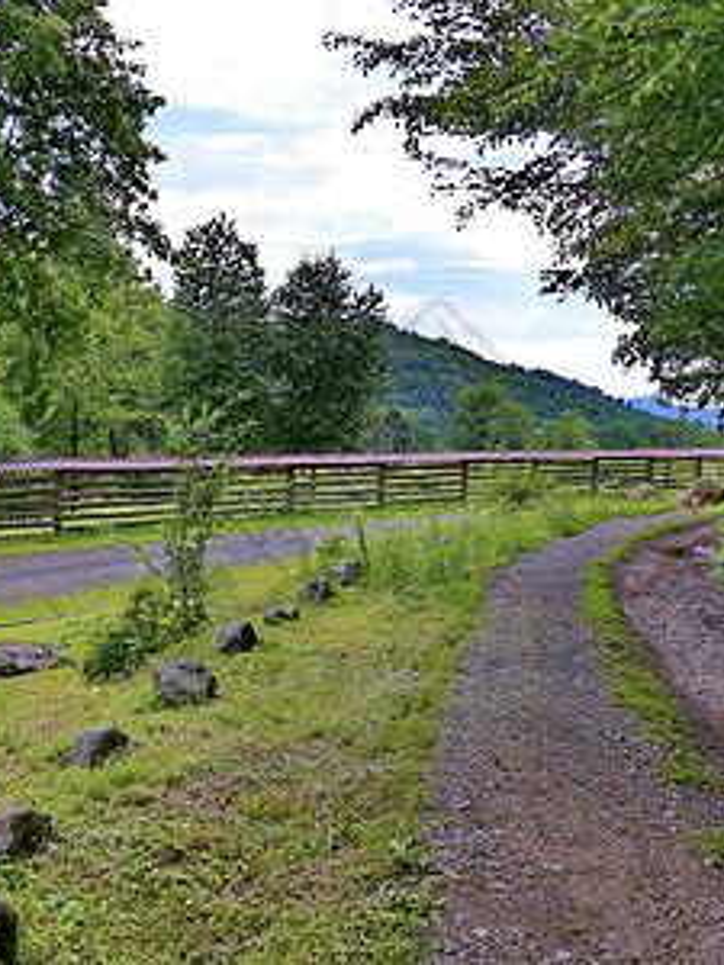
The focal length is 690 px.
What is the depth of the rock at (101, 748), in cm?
360.5
